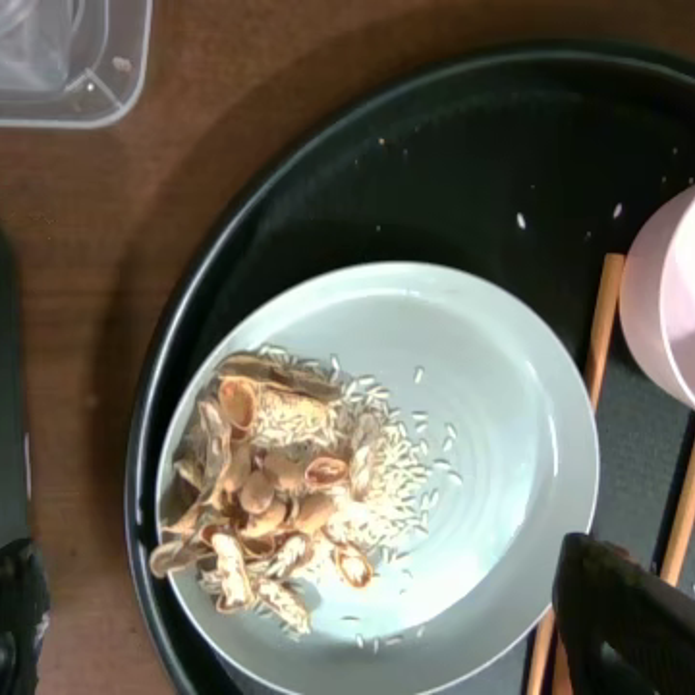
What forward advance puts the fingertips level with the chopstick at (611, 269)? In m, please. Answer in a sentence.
Only counting the approach direction, the chopstick at (611, 269) is forward of the fingertip plane by 0.194 m.

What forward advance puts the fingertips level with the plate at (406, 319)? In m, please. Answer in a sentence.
Only counting the approach direction, the plate at (406, 319) is forward of the fingertip plane by 0.169 m.

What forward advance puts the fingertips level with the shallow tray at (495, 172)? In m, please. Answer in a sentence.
Only counting the approach direction, the shallow tray at (495, 172) is forward of the fingertip plane by 0.199 m.

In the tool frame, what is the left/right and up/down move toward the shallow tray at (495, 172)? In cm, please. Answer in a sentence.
The in-plane displacement from the gripper axis to the shallow tray at (495, 172) amounts to 7.9 cm right and 2.3 cm up.

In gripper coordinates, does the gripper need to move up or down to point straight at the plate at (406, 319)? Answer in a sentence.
To aim directly at the plate at (406, 319), the end effector must shift, in its own frame, down.

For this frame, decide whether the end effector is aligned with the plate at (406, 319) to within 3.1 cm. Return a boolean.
false

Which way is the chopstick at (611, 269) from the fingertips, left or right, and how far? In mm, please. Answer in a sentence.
Centering the tool tip on the chopstick at (611, 269) calls for a sideways translation of 135 mm right.

